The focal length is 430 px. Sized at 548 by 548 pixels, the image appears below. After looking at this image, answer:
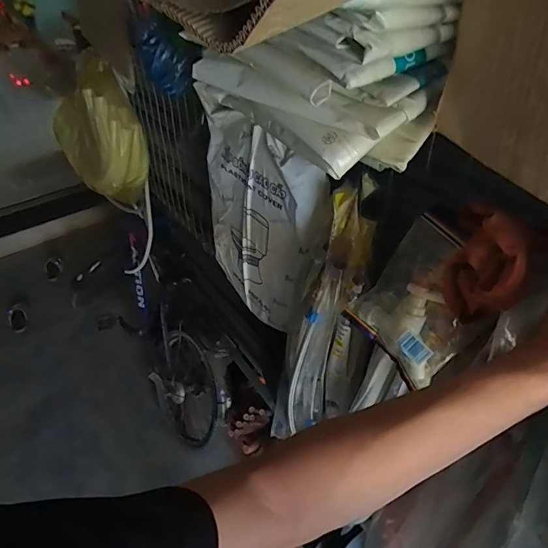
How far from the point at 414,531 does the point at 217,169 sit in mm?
718

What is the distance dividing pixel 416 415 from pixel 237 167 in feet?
1.92

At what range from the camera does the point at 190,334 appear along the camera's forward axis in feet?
5.48

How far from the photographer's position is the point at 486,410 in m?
0.32

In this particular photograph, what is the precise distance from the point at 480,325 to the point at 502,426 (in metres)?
0.15

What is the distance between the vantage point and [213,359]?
143.8 centimetres

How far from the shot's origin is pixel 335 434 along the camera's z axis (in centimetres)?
34.6

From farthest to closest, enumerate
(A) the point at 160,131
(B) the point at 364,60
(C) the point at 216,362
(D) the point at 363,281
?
(C) the point at 216,362 > (A) the point at 160,131 > (D) the point at 363,281 > (B) the point at 364,60

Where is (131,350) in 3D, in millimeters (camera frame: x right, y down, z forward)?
(-664, 354, 1981)

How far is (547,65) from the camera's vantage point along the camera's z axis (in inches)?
9.74

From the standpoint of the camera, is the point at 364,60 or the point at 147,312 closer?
the point at 364,60

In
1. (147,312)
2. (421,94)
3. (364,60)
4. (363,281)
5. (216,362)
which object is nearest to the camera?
(364,60)

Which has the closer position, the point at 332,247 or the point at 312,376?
the point at 332,247

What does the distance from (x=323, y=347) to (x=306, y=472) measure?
37.4 centimetres

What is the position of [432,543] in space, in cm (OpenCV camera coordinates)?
(22.5, 38.1, 60.2)

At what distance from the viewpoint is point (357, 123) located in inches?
15.83

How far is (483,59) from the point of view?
0.30 meters

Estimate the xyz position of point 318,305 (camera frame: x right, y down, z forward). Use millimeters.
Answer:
(70, 50, 671)

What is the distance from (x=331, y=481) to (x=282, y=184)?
472 mm

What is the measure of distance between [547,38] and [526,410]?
24.9 centimetres

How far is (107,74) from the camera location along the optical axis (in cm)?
134.1

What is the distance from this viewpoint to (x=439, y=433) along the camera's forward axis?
0.32 meters
